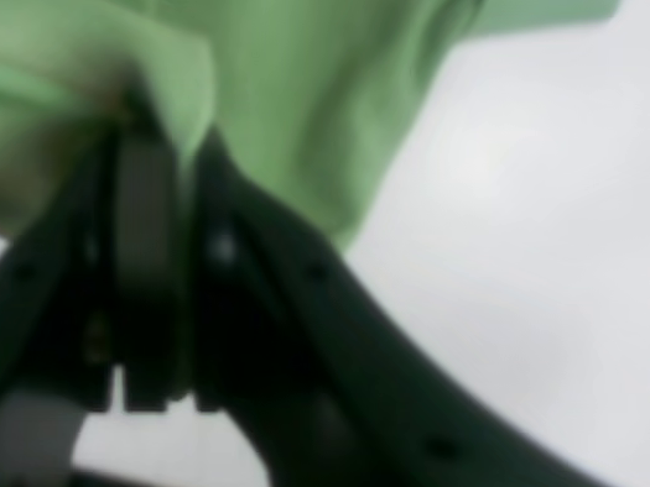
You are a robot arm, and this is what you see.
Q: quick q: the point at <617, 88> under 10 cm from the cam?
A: nope
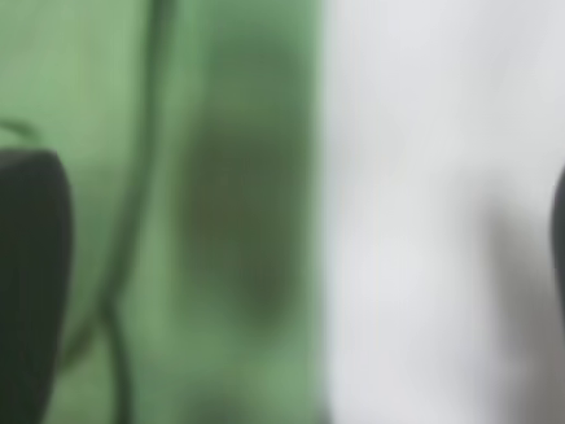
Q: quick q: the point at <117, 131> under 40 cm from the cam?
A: yep
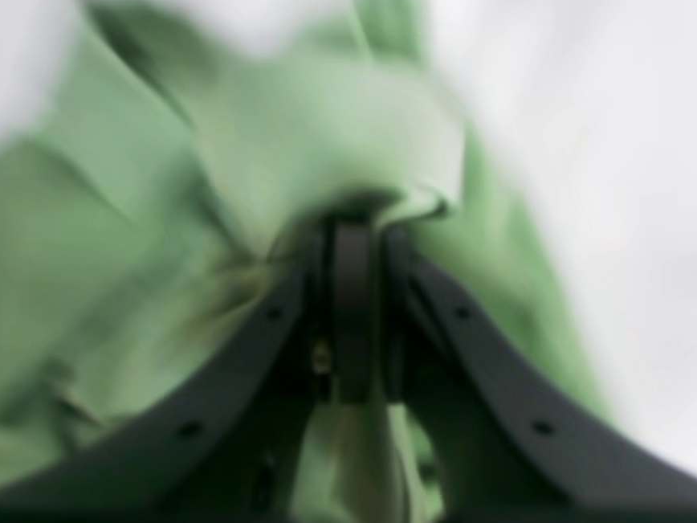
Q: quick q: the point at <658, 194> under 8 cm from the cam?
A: nope
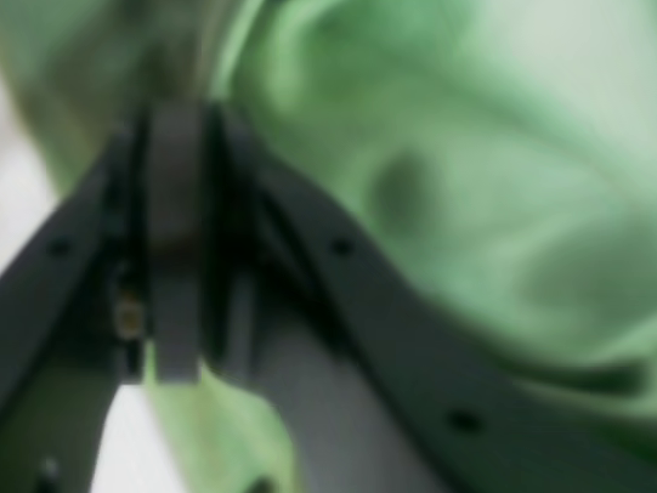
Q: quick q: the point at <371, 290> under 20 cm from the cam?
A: yep
